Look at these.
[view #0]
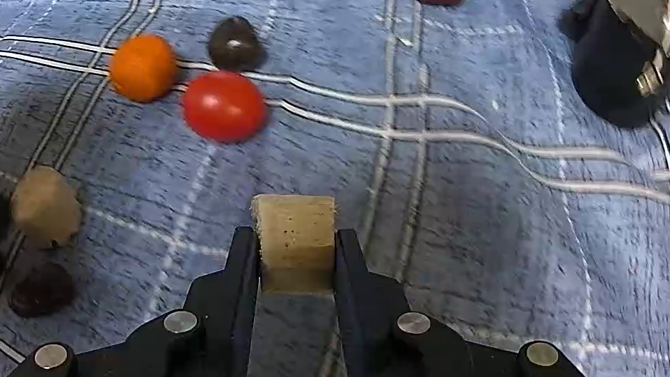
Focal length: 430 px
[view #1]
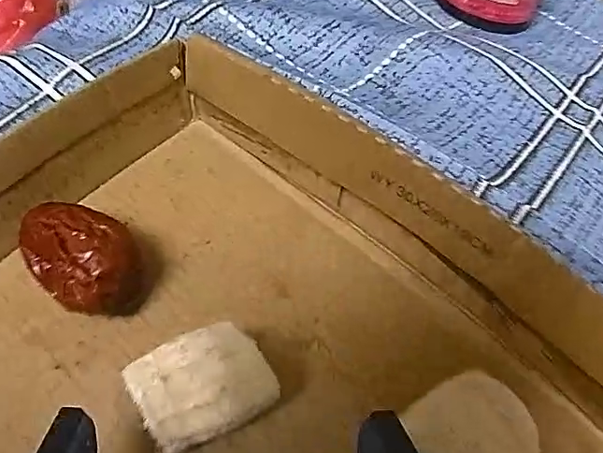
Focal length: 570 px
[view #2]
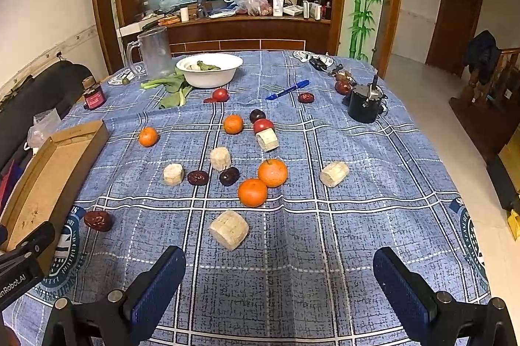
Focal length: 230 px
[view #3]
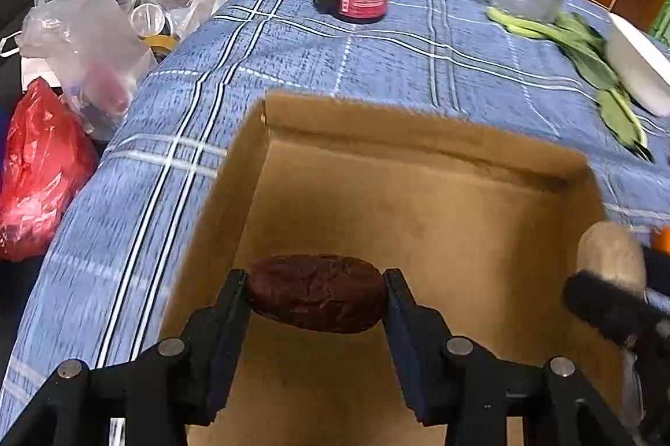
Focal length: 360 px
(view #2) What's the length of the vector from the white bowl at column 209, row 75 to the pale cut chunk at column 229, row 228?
I'd say 34.8 centimetres.
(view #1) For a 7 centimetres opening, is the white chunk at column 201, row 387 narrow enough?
yep
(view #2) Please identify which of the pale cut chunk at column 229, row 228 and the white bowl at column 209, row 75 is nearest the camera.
It looks like the pale cut chunk is nearer.
